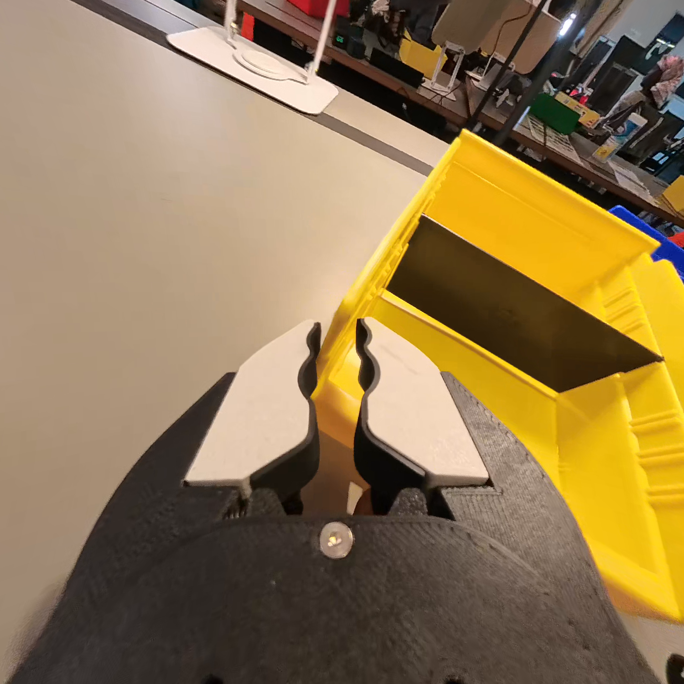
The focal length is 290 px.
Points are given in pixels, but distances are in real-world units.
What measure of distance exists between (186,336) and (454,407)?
0.554ft

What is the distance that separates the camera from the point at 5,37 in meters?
0.29

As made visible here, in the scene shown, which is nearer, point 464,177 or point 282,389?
point 282,389

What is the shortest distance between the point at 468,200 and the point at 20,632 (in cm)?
40.2

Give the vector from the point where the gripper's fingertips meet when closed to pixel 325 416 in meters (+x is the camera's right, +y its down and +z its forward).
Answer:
(-0.008, 0.048, 0.006)

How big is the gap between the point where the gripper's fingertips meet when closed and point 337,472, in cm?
9.0

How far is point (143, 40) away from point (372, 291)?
1.672 feet

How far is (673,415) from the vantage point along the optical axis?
0.17 metres

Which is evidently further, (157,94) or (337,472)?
(157,94)

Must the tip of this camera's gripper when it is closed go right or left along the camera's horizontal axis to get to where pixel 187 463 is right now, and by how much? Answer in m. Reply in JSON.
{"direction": "left", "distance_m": 0.035}

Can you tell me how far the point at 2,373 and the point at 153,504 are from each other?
0.516 ft

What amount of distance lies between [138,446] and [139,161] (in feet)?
0.83

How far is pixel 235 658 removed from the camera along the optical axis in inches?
1.50

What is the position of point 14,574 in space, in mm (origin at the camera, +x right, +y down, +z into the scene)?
(-127, 90, 111)

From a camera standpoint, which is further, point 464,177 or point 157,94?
point 157,94

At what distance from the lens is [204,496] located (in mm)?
60

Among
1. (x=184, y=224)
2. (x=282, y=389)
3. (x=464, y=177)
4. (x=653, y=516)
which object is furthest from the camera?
(x=464, y=177)

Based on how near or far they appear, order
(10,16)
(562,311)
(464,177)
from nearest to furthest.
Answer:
1. (562,311)
2. (464,177)
3. (10,16)

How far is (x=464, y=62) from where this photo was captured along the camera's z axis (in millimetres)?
1673

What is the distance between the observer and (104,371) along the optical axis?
6.25 inches

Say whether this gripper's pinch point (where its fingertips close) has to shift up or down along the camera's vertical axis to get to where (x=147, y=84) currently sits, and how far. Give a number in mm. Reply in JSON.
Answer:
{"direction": "up", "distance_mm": 283}

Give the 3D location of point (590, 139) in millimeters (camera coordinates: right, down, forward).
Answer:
(1587, -1297, 1835)

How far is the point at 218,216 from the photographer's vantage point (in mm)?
252

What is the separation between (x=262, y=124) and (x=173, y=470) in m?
0.43

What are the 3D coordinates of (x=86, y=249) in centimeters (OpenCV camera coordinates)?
(-17.3, -6.3, 19.4)

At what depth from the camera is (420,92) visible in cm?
134.0

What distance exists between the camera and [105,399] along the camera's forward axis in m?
0.15
